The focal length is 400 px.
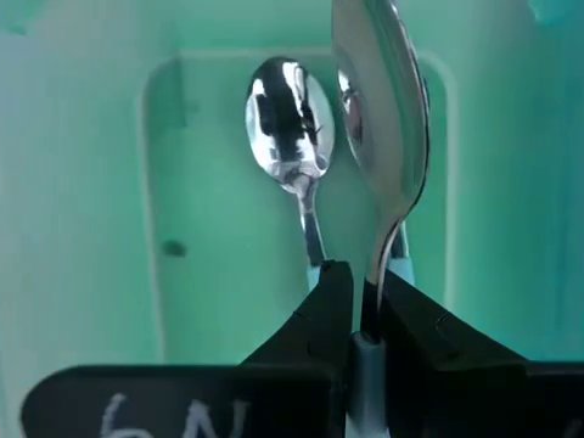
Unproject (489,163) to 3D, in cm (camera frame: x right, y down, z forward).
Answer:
(7.4, -2.1, 14.2)

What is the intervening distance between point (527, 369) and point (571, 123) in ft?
0.466

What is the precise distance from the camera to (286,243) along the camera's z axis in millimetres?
148

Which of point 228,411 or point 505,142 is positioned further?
point 505,142

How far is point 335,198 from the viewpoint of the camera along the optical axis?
14.4 cm

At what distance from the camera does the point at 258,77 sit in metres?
0.129

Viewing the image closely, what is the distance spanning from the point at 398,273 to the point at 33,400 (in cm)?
11.9

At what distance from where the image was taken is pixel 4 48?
145 millimetres

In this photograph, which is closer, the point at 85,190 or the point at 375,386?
the point at 375,386

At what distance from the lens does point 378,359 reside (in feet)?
0.258

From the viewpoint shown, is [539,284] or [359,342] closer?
[359,342]

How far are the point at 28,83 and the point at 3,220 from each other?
5.1cm

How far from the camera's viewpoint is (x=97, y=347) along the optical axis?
0.522 ft

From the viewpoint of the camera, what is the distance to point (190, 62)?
0.143m

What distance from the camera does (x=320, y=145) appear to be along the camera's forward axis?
133 millimetres

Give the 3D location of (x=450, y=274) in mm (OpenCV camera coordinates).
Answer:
(61, 21, 146)

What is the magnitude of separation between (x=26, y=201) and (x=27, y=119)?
2.9 cm

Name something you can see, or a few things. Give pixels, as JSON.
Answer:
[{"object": "shiny silver spoon", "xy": [381, 90]}]
